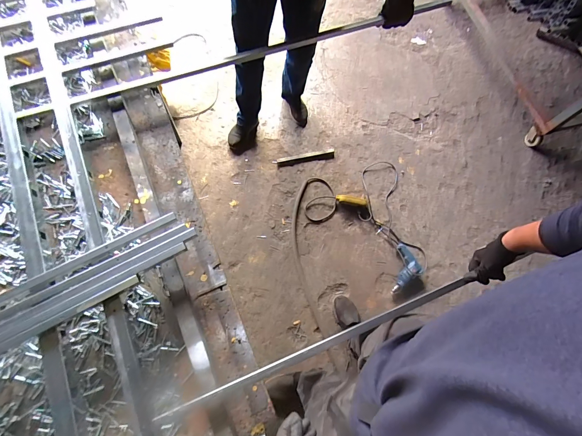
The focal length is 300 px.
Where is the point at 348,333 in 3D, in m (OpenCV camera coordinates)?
(0.135, 0.271, 0.710)

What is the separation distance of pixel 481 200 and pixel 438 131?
0.495 m

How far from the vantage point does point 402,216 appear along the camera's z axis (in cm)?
165.4

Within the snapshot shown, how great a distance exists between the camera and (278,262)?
1526 mm

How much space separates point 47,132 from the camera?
941 millimetres

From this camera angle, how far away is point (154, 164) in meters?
0.915

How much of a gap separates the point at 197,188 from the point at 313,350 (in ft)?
3.871

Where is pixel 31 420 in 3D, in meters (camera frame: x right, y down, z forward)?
(-0.588, 0.459, 0.686)

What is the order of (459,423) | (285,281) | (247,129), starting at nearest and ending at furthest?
(459,423) < (285,281) < (247,129)

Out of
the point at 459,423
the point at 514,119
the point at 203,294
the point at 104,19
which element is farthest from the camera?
the point at 514,119

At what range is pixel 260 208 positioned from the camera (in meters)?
1.617

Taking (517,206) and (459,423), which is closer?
(459,423)

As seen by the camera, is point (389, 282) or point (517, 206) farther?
point (517, 206)

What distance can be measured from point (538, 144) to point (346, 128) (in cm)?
121.3

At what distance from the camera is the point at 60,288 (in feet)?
2.247

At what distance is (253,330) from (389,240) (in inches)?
32.64

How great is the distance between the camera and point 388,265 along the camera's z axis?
5.083 feet

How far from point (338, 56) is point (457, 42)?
951mm

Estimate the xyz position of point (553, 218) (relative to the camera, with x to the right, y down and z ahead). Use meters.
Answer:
(0.490, 0.000, 0.564)

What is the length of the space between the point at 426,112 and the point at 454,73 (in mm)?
465

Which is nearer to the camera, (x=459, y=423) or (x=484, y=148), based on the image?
(x=459, y=423)

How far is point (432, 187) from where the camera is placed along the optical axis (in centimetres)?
171.7

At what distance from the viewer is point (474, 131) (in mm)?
1899
